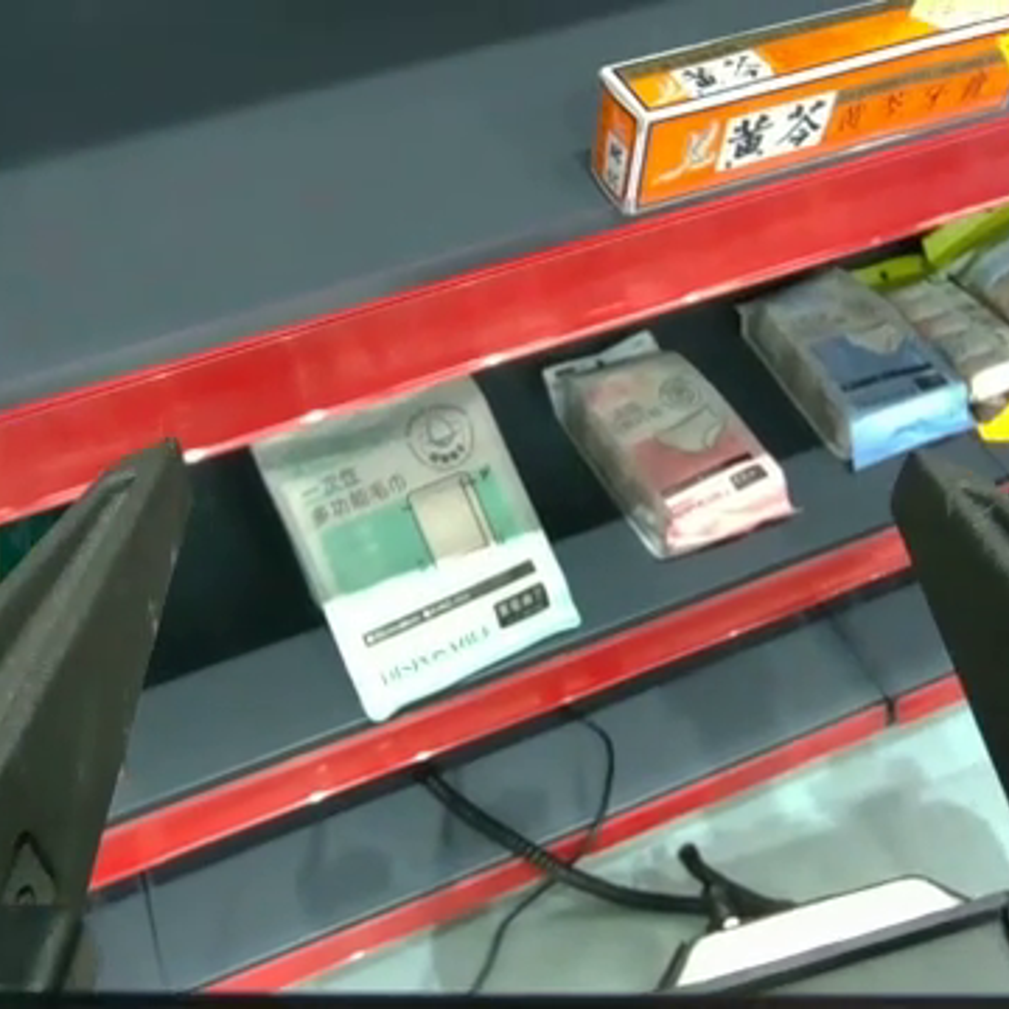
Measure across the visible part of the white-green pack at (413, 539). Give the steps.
Actual size ≈ 16.7 cm
Endpoints: (312, 585), (522, 492)
Apparent size = sqrt((522 - 312)^2 + (585 - 492)^2) = 230 px
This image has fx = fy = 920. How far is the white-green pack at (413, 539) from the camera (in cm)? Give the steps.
Distance from the camera = focal length * actual size / apparent size = 920 * 16.7 / 230 = 66.8 cm
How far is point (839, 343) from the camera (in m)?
0.803
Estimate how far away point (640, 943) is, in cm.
112.8
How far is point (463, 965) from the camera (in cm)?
111.2
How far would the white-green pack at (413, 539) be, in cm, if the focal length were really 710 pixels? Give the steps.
Distance from the camera = focal length * actual size / apparent size = 710 * 16.7 / 230 = 51.6 cm
